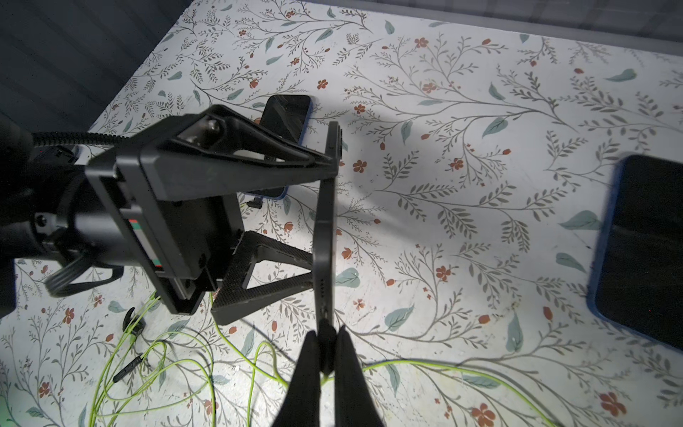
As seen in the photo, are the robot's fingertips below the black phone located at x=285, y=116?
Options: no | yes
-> yes
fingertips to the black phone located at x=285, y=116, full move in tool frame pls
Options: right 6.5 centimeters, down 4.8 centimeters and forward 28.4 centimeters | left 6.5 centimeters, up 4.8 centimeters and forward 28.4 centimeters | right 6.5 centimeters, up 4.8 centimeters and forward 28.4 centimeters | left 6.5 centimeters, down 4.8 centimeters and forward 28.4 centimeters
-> left 6.5 centimeters, up 4.8 centimeters and forward 28.4 centimeters
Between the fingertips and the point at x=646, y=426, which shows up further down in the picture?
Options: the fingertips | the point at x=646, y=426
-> the point at x=646, y=426
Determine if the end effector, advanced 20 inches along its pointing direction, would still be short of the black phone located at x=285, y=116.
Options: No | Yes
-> No
